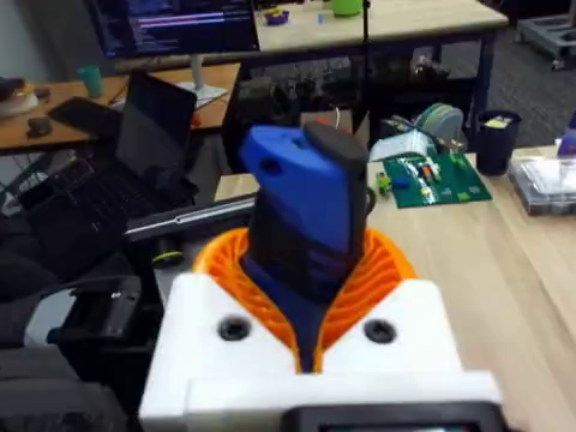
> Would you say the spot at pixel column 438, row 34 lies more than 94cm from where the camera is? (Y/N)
Y
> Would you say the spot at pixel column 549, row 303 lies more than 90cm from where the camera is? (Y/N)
N
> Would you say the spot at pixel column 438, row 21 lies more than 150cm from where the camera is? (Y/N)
Y
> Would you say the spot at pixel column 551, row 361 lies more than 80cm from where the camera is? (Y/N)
N
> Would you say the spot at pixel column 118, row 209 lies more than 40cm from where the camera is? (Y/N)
Y
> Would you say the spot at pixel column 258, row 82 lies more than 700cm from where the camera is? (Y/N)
N
